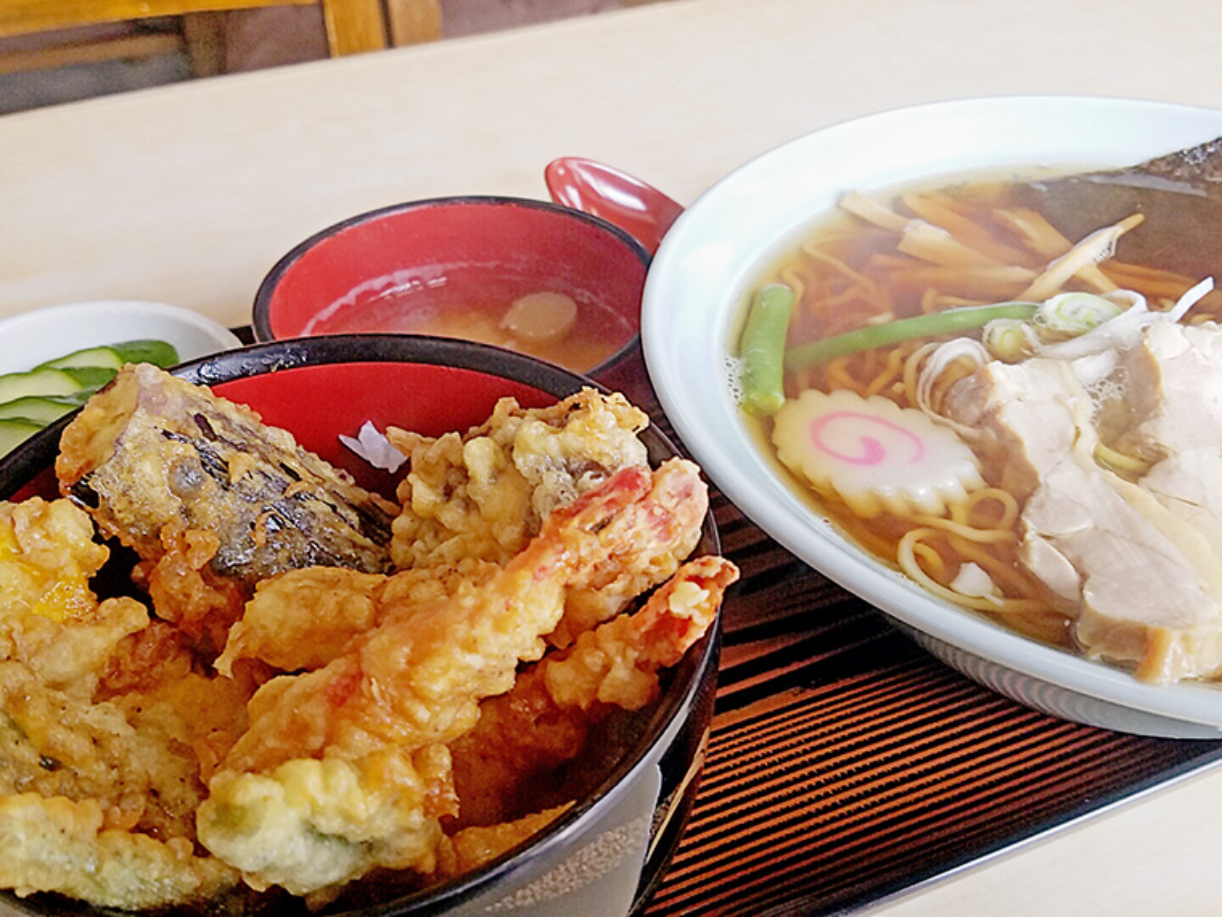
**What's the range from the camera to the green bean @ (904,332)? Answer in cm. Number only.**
48.9

